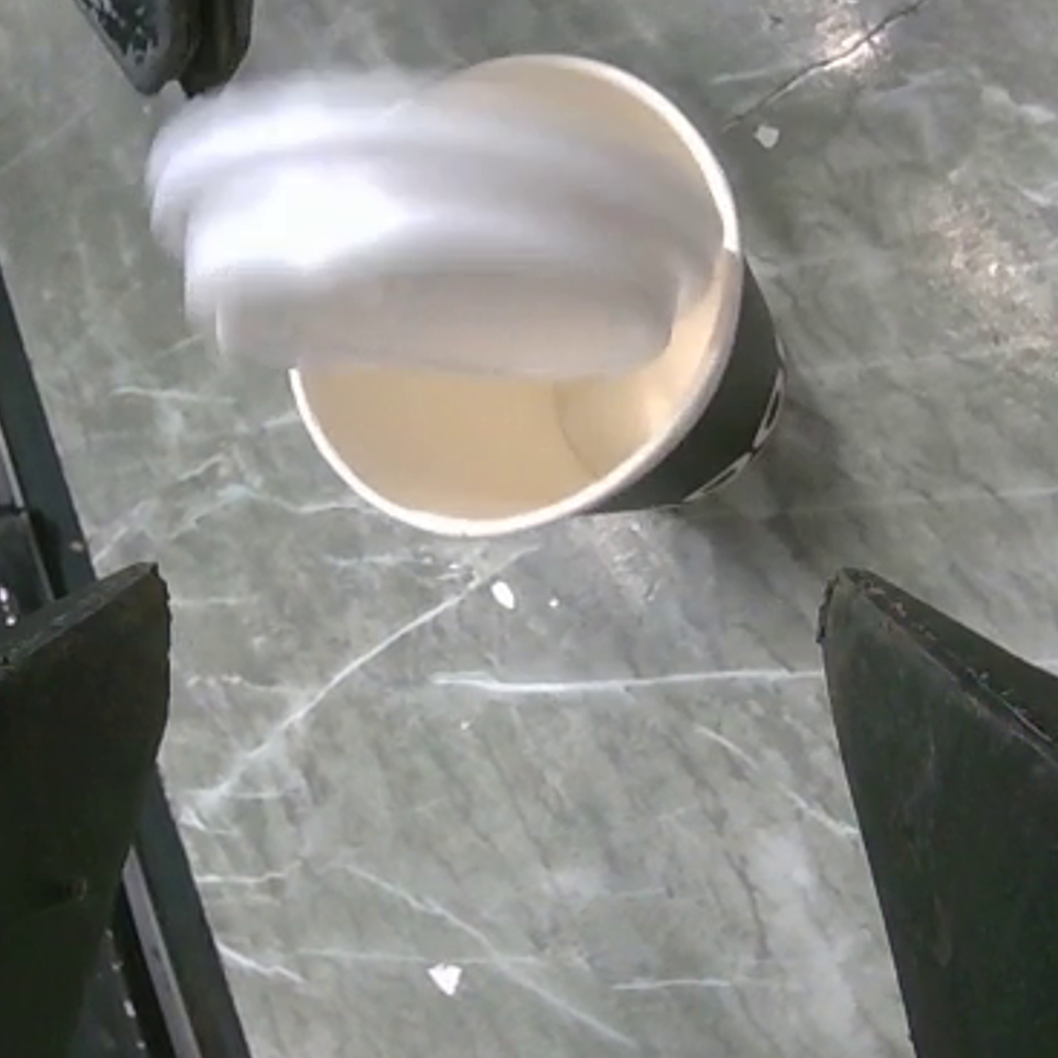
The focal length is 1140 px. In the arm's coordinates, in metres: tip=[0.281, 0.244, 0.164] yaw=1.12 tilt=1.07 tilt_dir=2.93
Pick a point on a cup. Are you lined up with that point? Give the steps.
Cup: at (454, 454)
Spot straight below the gripper: (764, 606)
Gap right in the image: about -0.036 m
Gap up in the image: about 0.028 m
Image right, in the arm's axes = (cos(yaw), sin(yaw)) = (cos(1.12), sin(1.12)) = (0.436, 0.900)
Image up, in the arm's axes = (-sin(yaw), cos(yaw)) = (-0.900, 0.436)
Move = gap right * image right + gap up * image up = -0.036 * (0.436, 0.900) + 0.028 * (-0.900, 0.436) = (-0.041, -0.020) m
Goal = tip + move = (0.281, 0.244) + (-0.041, -0.020) = (0.240, 0.224) m
Distance to move = sqrt((-0.041)^2 + (-0.020)^2) = 0.046 m
Lined up (within 0.02 m)? 0.046 >= 0.02, so no
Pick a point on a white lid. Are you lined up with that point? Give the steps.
White lid: at (353, 217)
Spot straight below the gripper: (764, 606)
Gap right in the image: about -0.025 m
Gap up in the image: about 0.056 m
Image right, in the arm's axes = (cos(yaw), sin(yaw)) = (cos(1.12), sin(1.12)) = (0.436, 0.900)
Image up, in the arm's axes = (-sin(yaw), cos(yaw)) = (-0.900, 0.436)
Move = gap right * image right + gap up * image up = -0.025 * (0.436, 0.900) + 0.056 * (-0.900, 0.436) = (-0.061, 0.002) m
Goal = tip + move = (0.281, 0.244) + (-0.061, 0.002) = (0.220, 0.246) m
Distance to move = sqrt((-0.061)^2 + 0.002^2) = 0.061 m
Lined up (within 0.02 m)? 0.061 >= 0.02, so no
